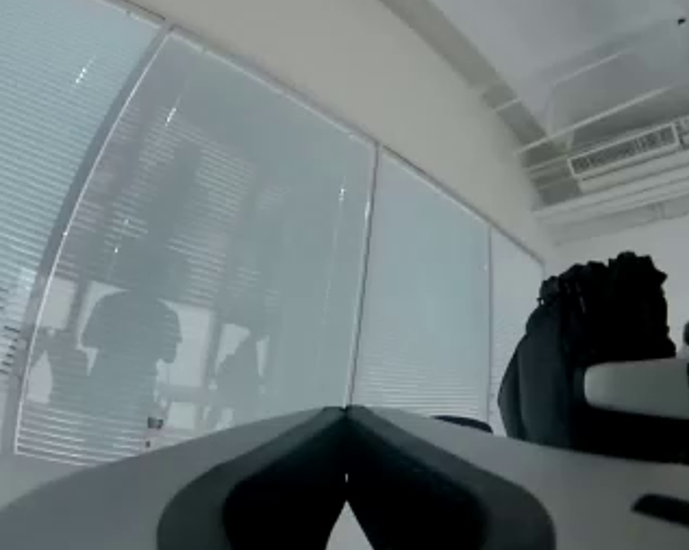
- Tell me the distance from the camera to the point at (170,427).
(a) 2.9 feet
(b) 5.6 feet
(c) 0.8 feet
(d) 1.5 feet
- a
- How far is the point at (414,288) to the point at (535,107)?
(a) 4.1 feet
(b) 7.6 feet
(c) 2.2 feet
- b
- Measure the straight-line distance from the point at (364,253) to the point at (372,388).
(a) 2.0 feet
(b) 1.3 feet
(c) 3.1 feet
- a
- Give me the range from the camera to the point at (364,253).
(a) 2.7 feet
(b) 4.9 feet
- b
- So how far away from us is the point at (414,288) in this picture?
(a) 5.4 feet
(b) 2.6 feet
(c) 1.2 feet
(d) 0.6 feet
- a
- Going by depth from the camera, is the point at (535,107) the nearer one relative to the point at (372,388)?
(a) No
(b) Yes
- a
- The point at (309,9) closer than 10 feet to the lens?
(a) No
(b) Yes
- b
- From the camera, how far is the point at (211,159)?
(a) 14.9 feet
(b) 3.6 feet
(c) 9.3 feet
(d) 5.8 feet
- b
